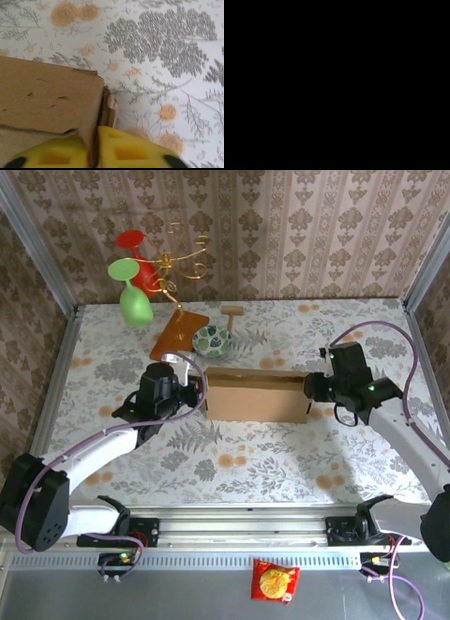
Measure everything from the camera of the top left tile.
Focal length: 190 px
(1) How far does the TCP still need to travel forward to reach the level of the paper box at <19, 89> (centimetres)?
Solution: 1.2
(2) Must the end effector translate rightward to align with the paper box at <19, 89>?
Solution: No.
